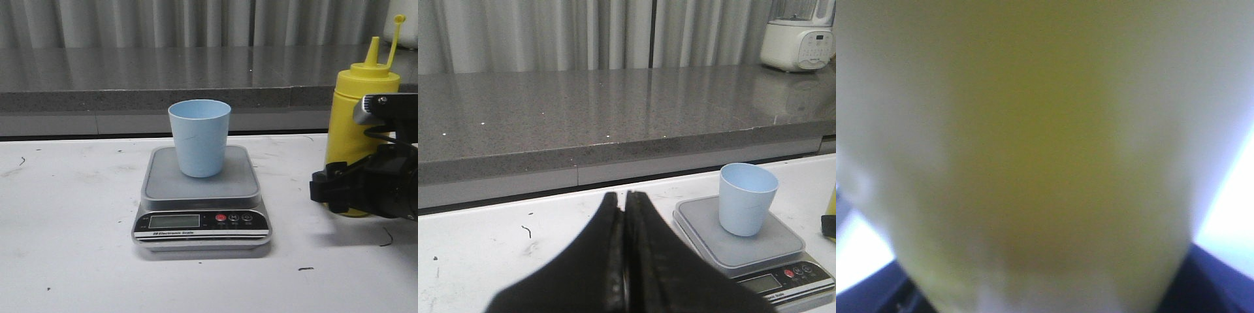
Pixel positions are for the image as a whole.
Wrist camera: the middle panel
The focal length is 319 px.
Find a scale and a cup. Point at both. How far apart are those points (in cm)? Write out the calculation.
Scale: pixel (757, 251), depth ~ 42.9 cm
Cup: pixel (748, 205), depth ~ 41.8 cm
Gap across the image ~ 6.5 cm
Depth gap = 42.9 - 41.8 = 1.1 cm
Total distance = sqrt(gap across the image**2 + depth gap**2) = sqrt(6.5**2 + 1.1**2) = 6.6 cm
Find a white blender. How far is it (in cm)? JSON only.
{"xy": [800, 40], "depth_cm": 111.4}
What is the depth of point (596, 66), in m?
1.179
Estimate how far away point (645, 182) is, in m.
0.645
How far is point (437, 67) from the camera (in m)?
1.045
